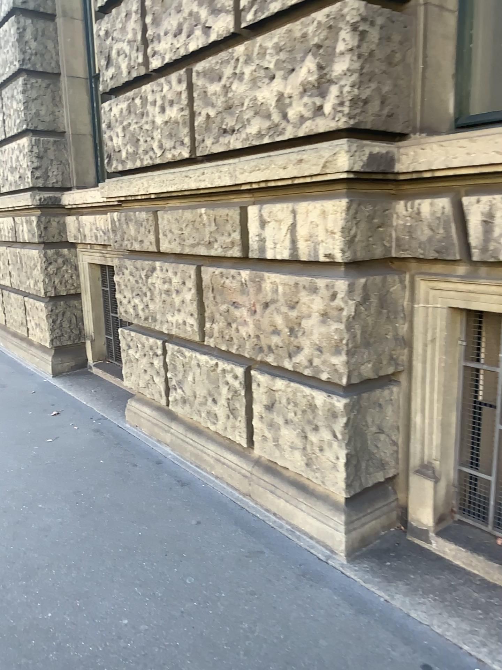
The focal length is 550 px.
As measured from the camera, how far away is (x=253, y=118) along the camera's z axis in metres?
2.51

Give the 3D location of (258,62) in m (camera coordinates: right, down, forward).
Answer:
(0.04, -1.16, 2.43)

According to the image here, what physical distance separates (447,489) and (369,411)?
516 mm

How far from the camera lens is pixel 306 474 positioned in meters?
2.58

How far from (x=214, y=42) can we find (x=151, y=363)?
1.99 metres

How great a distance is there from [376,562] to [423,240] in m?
1.40

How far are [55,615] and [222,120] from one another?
230 cm

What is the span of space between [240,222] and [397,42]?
1.02 meters

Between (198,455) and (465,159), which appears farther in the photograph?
(198,455)

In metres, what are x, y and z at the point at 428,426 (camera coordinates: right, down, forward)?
(0.79, 0.44, 2.44)

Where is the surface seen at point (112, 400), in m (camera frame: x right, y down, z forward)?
(-1.20, 0.63, 4.82)

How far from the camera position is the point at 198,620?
2137 millimetres

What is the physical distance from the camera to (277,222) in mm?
2482

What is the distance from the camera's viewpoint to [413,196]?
2.23m

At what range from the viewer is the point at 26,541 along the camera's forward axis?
2.70 meters

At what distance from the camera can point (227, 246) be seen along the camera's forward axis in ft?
9.25

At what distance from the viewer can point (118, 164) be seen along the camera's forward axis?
358 cm

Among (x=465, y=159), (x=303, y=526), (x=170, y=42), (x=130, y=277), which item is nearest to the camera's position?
(x=465, y=159)

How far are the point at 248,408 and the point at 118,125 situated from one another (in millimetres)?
2006

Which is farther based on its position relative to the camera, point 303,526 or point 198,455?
point 198,455

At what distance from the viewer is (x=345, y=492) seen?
246 centimetres

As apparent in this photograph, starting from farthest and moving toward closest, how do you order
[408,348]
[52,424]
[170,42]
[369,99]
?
1. [52,424]
2. [170,42]
3. [408,348]
4. [369,99]

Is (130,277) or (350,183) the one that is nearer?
(350,183)
